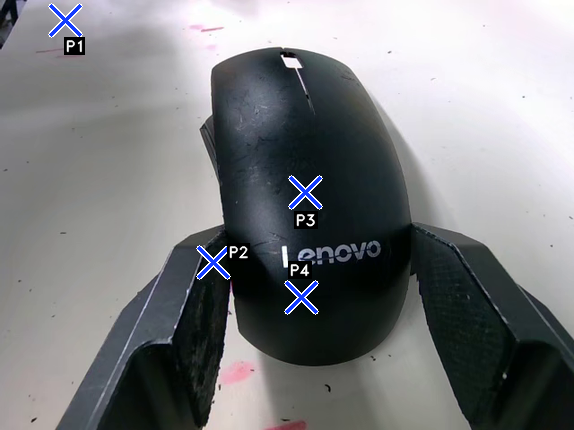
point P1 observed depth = 25.9 centimeters
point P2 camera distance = 8.4 centimeters
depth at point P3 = 9.9 centimeters
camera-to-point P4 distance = 9.3 centimeters
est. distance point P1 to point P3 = 27.2 centimeters
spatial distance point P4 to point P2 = 2.5 centimeters
